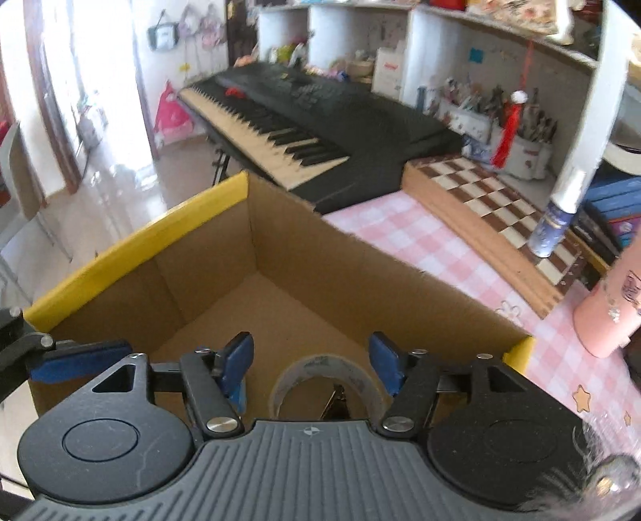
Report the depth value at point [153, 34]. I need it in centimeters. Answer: 140.0 centimeters, roughly.
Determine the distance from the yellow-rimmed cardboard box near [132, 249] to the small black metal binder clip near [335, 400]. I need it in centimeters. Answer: Best guess: 18.6 centimeters.
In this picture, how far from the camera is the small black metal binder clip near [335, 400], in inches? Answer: Estimated at 8.5 inches.
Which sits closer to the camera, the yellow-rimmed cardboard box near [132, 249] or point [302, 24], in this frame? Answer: The yellow-rimmed cardboard box near [132, 249], it seems.
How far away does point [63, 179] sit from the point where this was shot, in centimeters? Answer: Somewhere near 182.3 centimeters.
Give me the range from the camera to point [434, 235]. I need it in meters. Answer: The depth is 0.356 meters.
